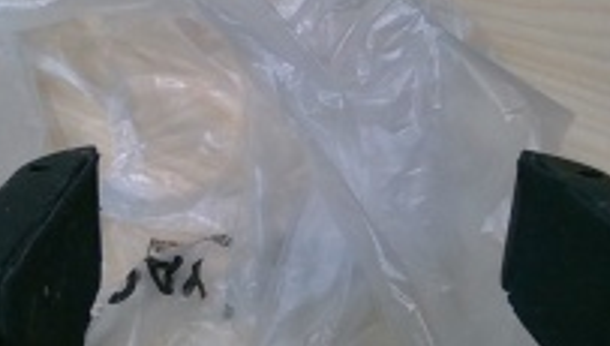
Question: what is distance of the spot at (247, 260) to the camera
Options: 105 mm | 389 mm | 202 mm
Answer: 202 mm

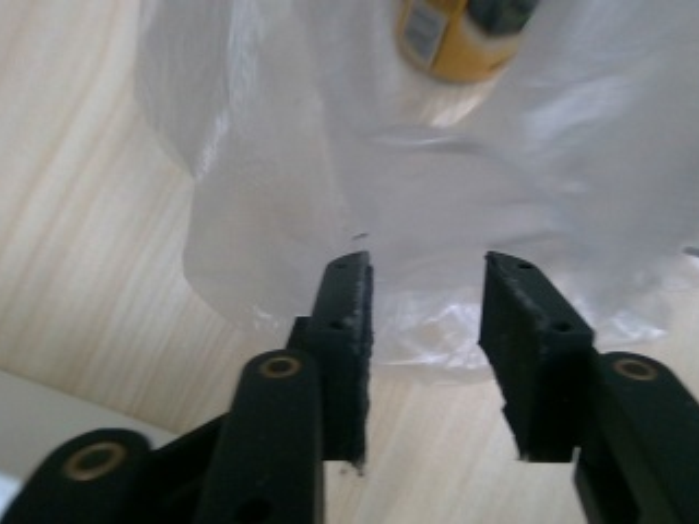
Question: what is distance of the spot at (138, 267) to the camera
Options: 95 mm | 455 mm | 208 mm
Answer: 208 mm

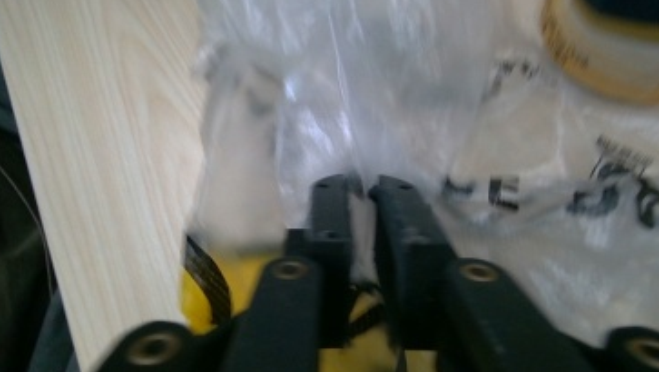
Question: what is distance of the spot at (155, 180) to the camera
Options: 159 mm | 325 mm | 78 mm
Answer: 159 mm

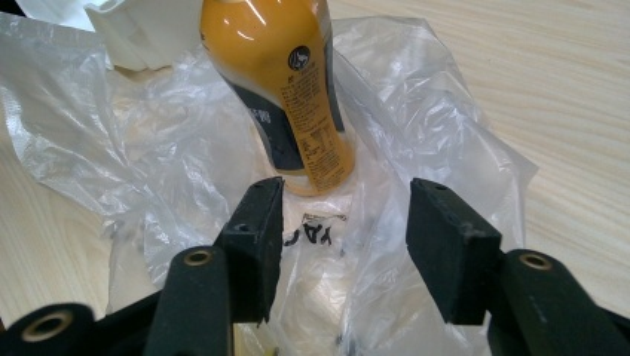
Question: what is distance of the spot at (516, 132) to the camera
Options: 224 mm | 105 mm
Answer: 224 mm

